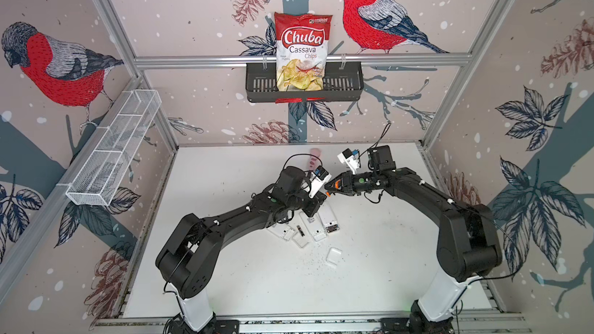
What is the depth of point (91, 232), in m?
0.768
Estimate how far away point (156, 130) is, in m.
1.154
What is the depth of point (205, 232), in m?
0.505
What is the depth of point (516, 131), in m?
0.768
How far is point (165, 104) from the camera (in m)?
1.104
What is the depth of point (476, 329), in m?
0.766
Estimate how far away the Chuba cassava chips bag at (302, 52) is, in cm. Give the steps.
Real size ≈ 16.9 cm
Edges: (276, 51), (327, 53)
Apparent size = √((327 - 276)² + (53 - 51)²) = 51 px
Focal length ≈ 260 px
Distance = focal length · real size / apparent size = 260 · 16.9 / 51 = 86.2 cm
